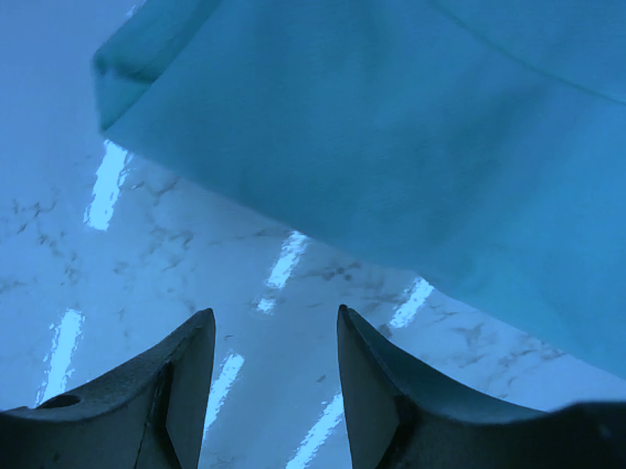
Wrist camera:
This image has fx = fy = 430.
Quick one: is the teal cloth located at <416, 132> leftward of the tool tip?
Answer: no
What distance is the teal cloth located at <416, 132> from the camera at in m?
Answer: 0.161 m
